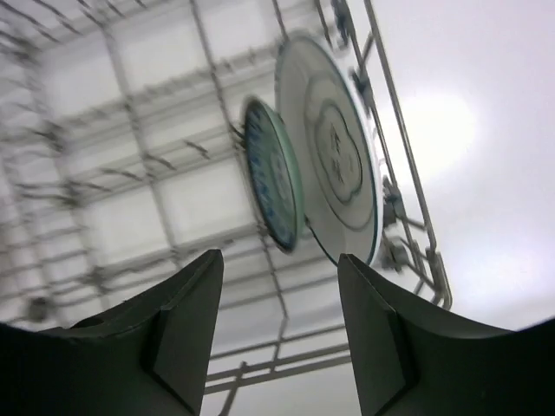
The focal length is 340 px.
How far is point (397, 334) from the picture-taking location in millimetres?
74

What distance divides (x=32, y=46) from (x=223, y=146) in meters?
0.281

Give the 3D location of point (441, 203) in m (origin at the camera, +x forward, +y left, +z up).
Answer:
(0.397, -0.184, 0.010)

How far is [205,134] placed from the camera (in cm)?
42.5

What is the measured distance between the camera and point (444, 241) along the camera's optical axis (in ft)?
1.308

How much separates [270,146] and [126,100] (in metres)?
0.237

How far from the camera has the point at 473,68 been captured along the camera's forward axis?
38.5 cm

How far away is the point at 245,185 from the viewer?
0.423m

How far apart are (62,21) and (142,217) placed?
0.270m

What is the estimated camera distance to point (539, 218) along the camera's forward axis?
386 millimetres

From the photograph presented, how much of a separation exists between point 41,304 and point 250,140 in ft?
1.185

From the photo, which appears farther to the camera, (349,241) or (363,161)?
(349,241)

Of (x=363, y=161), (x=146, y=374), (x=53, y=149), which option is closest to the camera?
(x=146, y=374)

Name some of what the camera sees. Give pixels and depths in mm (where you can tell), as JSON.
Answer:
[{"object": "grey plate", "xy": [334, 152], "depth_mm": 288}, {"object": "teal plate", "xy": [276, 173]}]

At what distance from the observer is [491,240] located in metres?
0.393

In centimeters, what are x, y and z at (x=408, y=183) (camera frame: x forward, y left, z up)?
(40.0, -14.7, 3.4)

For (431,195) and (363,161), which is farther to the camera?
(431,195)

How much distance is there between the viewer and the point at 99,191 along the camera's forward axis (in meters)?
0.445
